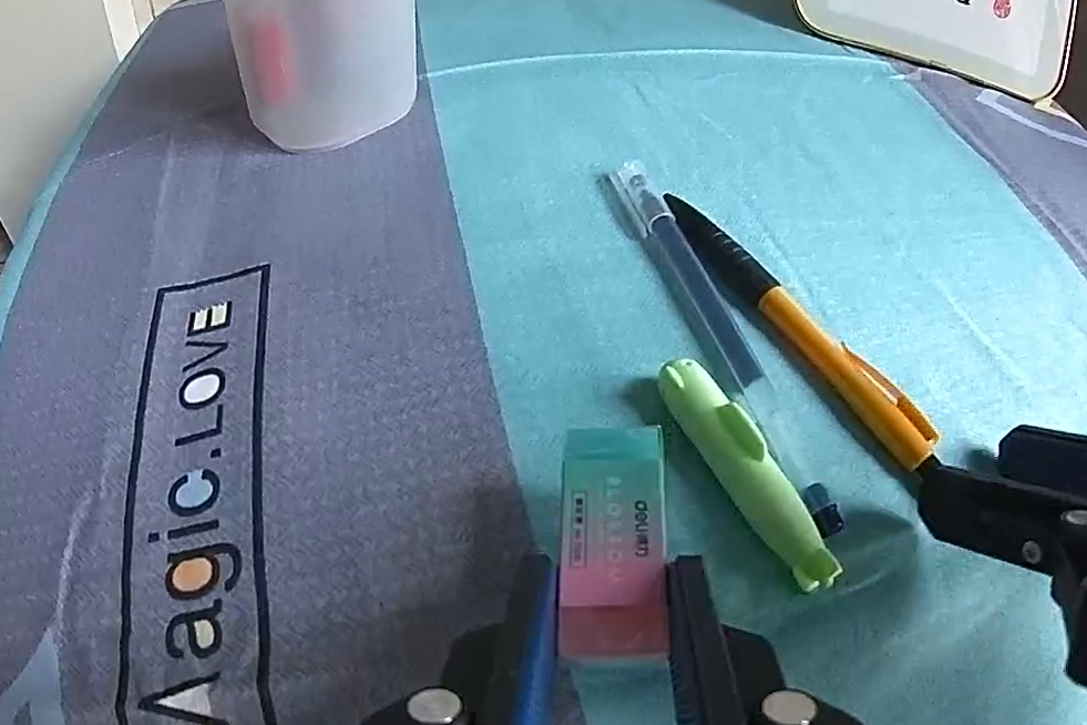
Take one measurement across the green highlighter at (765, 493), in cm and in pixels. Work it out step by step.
Physical size ≈ 6.6 cm
Opposite edges: (672, 361), (830, 584)
Size in the image = sqrt((830 - 672)^2 + (584 - 361)^2) = 273 px
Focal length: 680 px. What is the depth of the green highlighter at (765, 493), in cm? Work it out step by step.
Distance = focal length * physical size / size in the image = 680 * 6.6 / 273 = 16.4 cm
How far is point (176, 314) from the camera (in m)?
0.173
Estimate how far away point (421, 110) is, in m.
0.247
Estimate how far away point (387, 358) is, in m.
0.174
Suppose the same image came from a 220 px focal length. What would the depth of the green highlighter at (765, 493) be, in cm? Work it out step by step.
Distance = focal length * physical size / size in the image = 220 * 6.6 / 273 = 5.3 cm
